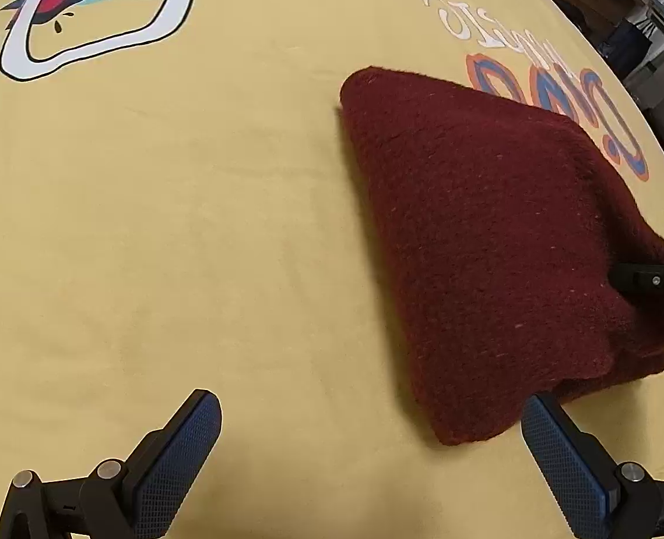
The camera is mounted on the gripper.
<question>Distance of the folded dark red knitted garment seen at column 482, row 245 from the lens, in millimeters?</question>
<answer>192 millimeters</answer>
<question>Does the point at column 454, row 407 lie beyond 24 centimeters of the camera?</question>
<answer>no</answer>
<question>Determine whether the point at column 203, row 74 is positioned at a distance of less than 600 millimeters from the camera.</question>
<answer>yes</answer>
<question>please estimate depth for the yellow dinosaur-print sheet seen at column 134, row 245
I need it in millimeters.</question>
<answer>206 millimeters</answer>
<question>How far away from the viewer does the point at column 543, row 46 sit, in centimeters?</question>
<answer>44.2 centimeters</answer>
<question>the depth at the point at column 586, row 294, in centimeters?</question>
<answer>19.1 centimeters</answer>
